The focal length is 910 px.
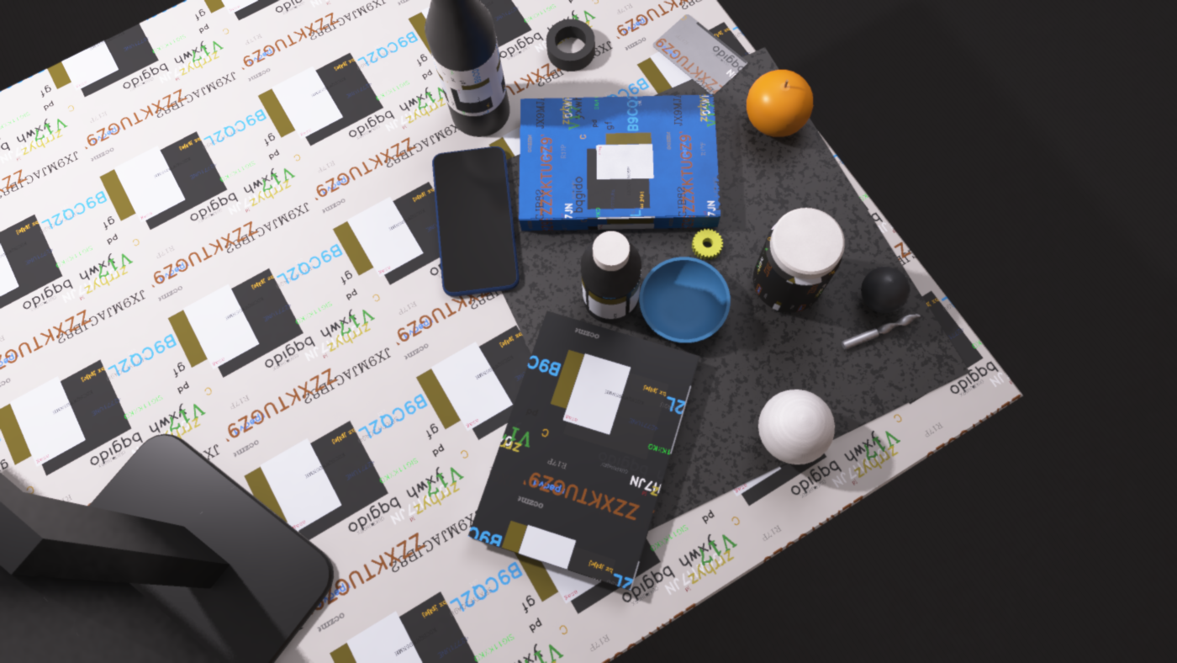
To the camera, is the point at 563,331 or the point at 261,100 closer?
the point at 563,331

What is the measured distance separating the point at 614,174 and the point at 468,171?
5.69 inches

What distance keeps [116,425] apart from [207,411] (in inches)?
3.28

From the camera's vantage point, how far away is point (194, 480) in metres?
0.803

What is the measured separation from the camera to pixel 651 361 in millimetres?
817

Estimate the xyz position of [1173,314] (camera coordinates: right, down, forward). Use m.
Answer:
(1.096, -0.032, 1.697)

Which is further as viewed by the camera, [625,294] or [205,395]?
[205,395]

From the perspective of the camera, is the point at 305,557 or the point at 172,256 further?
the point at 172,256

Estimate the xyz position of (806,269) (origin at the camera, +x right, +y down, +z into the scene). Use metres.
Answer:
(0.181, -0.051, 0.753)

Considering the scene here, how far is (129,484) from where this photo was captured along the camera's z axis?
2.636ft

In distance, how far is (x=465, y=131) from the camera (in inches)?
35.73

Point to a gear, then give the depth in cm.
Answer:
[709,238], 86.2 cm

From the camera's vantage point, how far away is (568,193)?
86.0 centimetres

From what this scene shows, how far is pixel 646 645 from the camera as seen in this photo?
5.060 ft

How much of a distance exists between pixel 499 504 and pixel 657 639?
872 mm

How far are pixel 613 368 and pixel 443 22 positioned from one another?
1.081 ft

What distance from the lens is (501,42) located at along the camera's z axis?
94.4cm

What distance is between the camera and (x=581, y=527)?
77.5 cm
